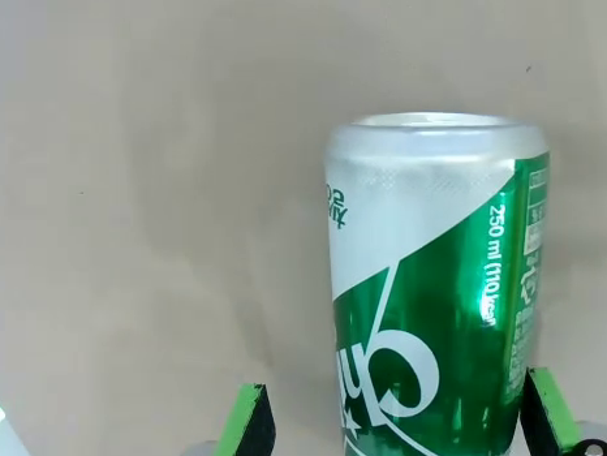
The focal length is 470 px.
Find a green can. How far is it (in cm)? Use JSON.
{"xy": [439, 194], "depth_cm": 8.7}
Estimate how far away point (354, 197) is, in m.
0.090
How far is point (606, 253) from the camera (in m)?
0.135
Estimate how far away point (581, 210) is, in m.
0.132
